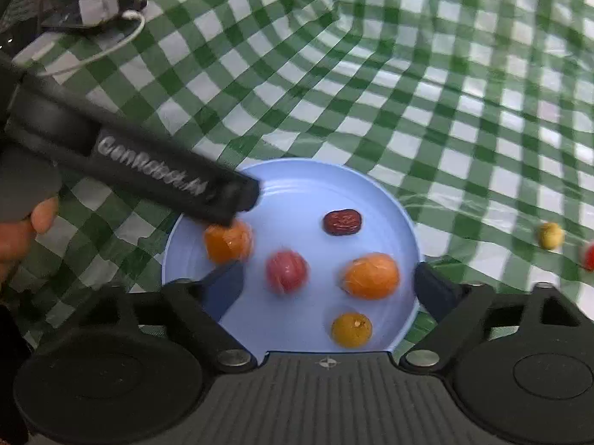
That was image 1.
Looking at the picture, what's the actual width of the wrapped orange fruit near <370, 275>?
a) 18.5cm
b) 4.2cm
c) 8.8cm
b)

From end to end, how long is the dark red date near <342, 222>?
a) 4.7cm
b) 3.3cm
b)

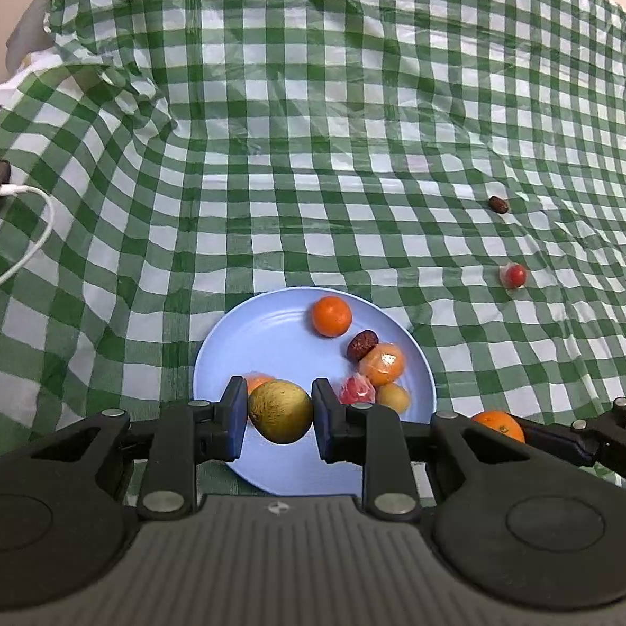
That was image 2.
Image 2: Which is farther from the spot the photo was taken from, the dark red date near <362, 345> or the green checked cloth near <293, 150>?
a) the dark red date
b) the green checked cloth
b)

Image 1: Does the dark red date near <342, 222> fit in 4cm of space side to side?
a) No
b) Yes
b)

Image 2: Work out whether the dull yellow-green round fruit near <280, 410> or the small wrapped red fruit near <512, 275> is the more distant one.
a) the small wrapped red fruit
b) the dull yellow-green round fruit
a)

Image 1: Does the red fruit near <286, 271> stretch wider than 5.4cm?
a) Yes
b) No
b)

